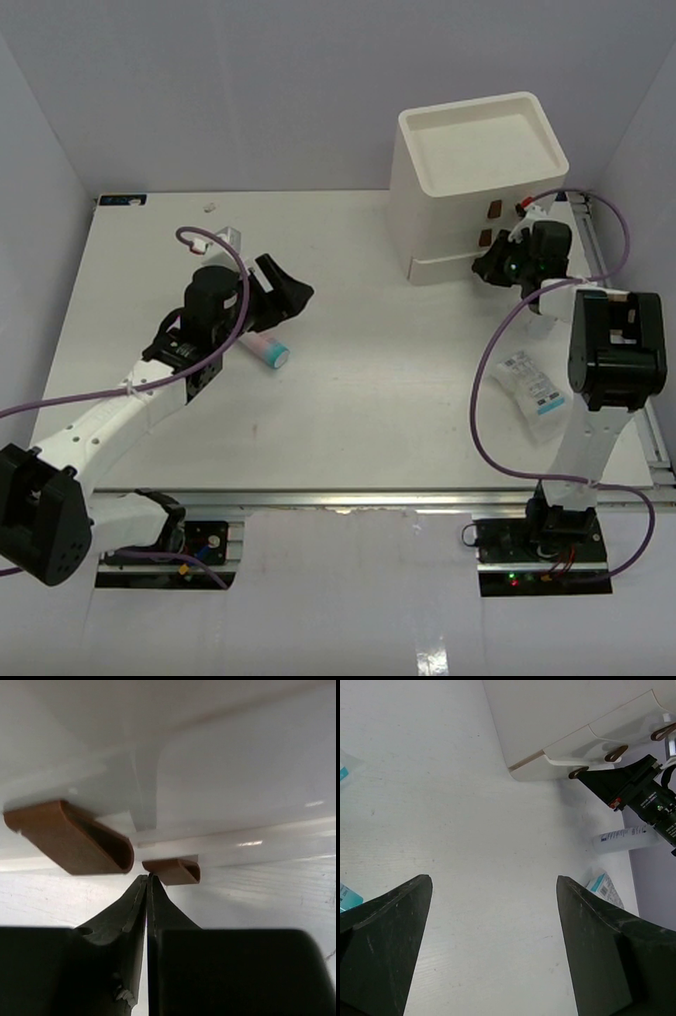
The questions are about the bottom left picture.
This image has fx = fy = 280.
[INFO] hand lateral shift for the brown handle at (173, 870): Right 14 millimetres.
